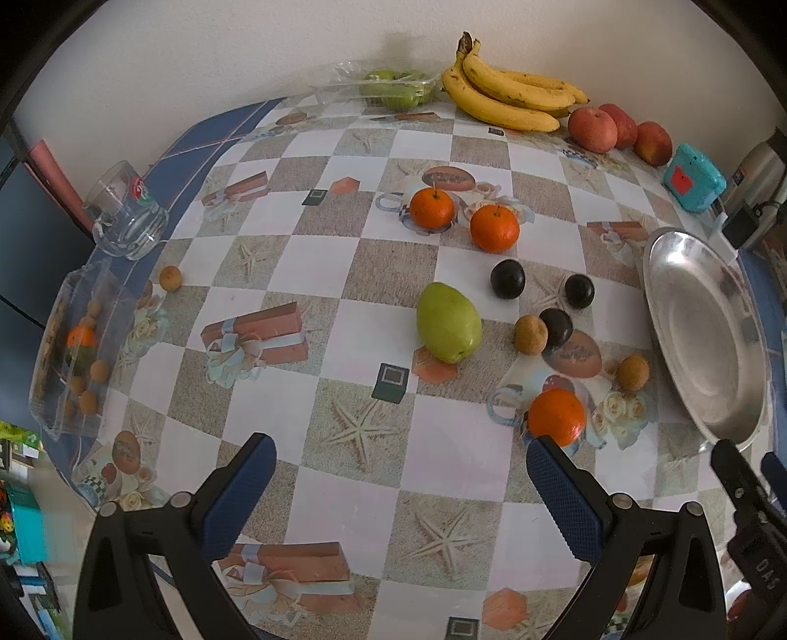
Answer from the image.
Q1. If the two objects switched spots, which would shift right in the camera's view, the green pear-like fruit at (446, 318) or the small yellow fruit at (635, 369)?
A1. the green pear-like fruit

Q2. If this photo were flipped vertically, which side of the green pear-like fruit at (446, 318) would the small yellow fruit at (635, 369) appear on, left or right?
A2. right

